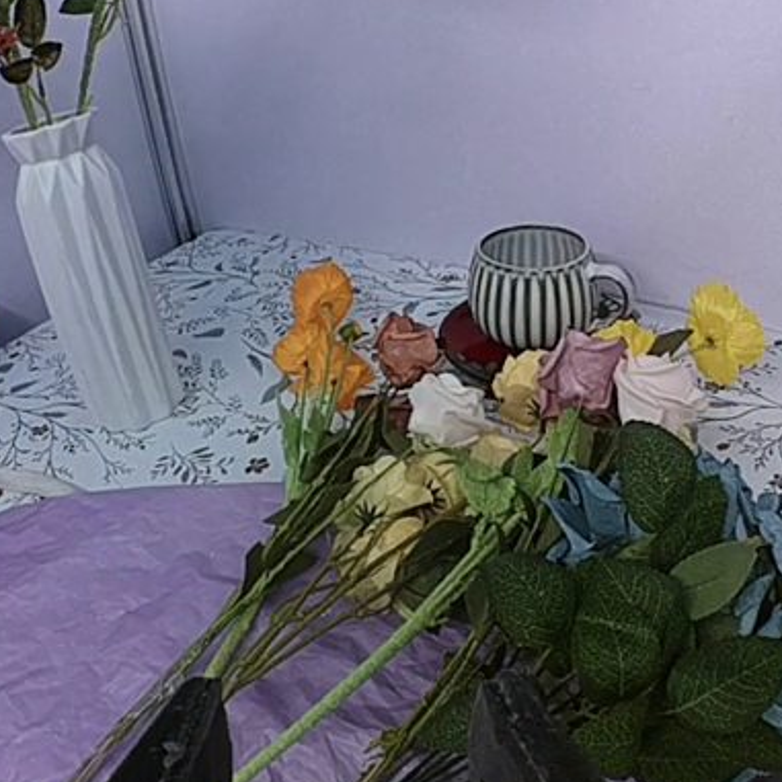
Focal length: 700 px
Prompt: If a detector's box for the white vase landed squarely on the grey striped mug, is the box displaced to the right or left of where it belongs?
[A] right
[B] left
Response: [A]

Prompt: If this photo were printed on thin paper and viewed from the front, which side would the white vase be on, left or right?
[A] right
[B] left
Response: [B]

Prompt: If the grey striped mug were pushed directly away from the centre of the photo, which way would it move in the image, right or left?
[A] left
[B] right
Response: [B]

